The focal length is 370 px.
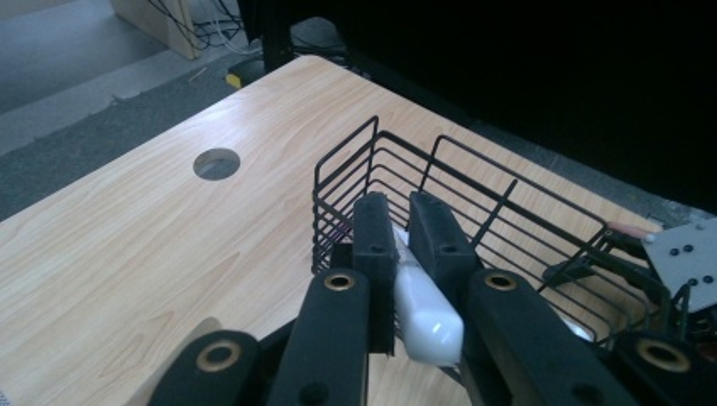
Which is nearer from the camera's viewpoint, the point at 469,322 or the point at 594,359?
the point at 594,359

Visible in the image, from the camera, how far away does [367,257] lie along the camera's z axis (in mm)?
78

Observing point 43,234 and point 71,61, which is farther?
point 71,61

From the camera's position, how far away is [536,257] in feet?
1.115

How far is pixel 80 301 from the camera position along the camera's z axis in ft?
0.971

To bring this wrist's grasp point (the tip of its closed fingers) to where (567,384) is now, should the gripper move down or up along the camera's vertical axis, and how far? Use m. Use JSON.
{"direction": "down", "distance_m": 0.017}

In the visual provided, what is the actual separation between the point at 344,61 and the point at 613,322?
1498 millimetres

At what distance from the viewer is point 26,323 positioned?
0.282 meters

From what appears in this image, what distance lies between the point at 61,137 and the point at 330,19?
41.72 inches

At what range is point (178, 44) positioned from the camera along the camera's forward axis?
1.554 metres

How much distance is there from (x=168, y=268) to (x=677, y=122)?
53.17 inches

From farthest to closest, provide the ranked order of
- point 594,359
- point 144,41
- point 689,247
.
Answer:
1. point 144,41
2. point 689,247
3. point 594,359

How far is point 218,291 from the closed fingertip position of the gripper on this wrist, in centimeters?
24.7

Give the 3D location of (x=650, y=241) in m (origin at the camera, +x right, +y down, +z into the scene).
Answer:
(0.194, 0.025, 0.243)

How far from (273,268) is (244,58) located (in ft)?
4.970

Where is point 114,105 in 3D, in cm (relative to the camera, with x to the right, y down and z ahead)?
(-89.8, -35.7, 133.4)

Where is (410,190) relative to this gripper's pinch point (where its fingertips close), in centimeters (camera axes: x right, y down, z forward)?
(4.7, -2.2, 29.4)

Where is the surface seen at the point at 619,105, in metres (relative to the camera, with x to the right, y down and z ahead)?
(0.792, -0.296, 1.106)

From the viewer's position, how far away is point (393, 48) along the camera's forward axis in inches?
54.88

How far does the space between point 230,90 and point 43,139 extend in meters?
0.636

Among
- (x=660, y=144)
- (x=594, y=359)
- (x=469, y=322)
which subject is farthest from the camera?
(x=660, y=144)

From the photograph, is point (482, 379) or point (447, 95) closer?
point (482, 379)

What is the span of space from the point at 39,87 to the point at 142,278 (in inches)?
60.19

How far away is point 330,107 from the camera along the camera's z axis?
487mm

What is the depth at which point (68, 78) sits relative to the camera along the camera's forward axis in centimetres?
140.4

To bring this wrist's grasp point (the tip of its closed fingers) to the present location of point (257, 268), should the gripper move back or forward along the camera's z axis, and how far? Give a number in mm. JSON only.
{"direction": "forward", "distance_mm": 217}

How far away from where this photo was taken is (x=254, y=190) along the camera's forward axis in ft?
1.265
